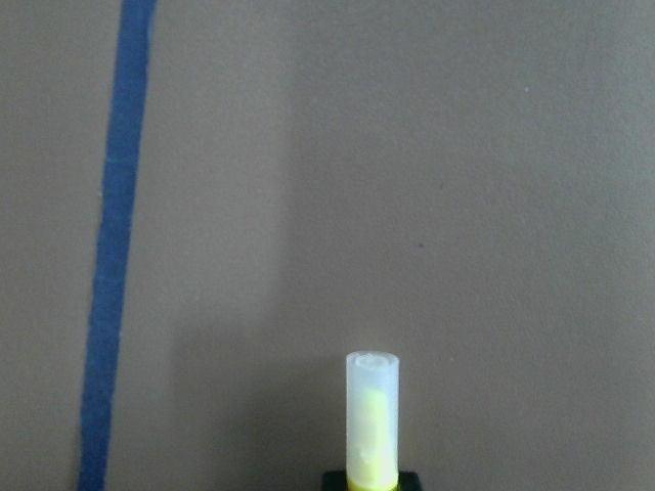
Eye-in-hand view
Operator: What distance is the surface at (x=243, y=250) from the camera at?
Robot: 145mm
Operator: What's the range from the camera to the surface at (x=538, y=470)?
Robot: 152mm
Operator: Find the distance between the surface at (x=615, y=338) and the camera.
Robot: 148mm
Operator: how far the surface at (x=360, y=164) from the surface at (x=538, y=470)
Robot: 113mm
